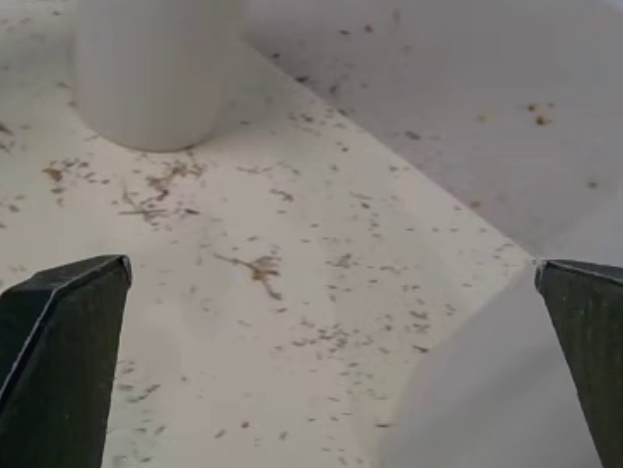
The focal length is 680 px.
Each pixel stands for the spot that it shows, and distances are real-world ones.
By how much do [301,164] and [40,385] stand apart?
285 mm

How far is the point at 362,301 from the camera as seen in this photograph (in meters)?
0.30

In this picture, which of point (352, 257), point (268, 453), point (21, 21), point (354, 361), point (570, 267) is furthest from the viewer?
point (21, 21)

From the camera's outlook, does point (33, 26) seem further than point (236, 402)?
Yes

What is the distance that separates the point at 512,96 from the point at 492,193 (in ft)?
0.38

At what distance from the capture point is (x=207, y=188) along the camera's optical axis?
0.32 meters

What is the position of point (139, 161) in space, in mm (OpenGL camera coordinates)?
(-81, 34, -315)

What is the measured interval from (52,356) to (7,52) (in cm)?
31.8

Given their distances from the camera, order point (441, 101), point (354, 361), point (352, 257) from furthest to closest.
point (441, 101), point (352, 257), point (354, 361)

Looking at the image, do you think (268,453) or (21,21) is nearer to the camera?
(268,453)

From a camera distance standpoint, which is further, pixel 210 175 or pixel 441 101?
pixel 441 101

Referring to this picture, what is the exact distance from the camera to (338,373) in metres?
0.27

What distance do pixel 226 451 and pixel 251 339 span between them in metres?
0.05

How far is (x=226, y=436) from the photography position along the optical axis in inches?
9.29

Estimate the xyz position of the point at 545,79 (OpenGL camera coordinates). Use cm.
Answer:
(17.0, 11.2, -49.3)

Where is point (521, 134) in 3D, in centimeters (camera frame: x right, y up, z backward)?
(13.3, 6.4, -43.1)

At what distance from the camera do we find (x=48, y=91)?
330mm

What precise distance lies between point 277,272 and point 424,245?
81 millimetres

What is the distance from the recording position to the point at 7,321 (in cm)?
7.2

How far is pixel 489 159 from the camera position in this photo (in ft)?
1.31

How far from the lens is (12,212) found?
273 millimetres

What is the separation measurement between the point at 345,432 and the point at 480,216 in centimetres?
15.8

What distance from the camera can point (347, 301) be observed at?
29.4cm
